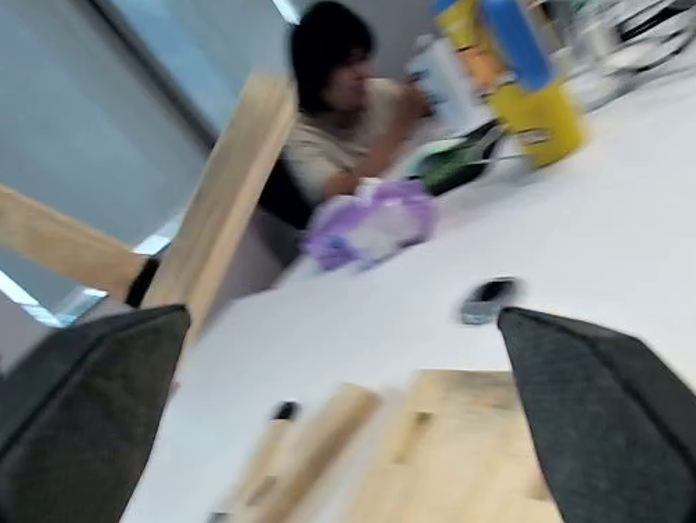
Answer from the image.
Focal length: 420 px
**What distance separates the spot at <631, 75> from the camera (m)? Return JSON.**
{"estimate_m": 0.526}

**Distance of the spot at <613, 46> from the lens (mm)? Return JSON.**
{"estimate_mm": 562}

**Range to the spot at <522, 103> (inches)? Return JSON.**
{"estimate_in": 18.5}

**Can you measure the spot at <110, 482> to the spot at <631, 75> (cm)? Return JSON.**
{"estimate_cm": 64.1}

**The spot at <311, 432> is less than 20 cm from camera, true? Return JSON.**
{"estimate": false}

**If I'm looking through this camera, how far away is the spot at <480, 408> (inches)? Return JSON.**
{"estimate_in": 8.9}

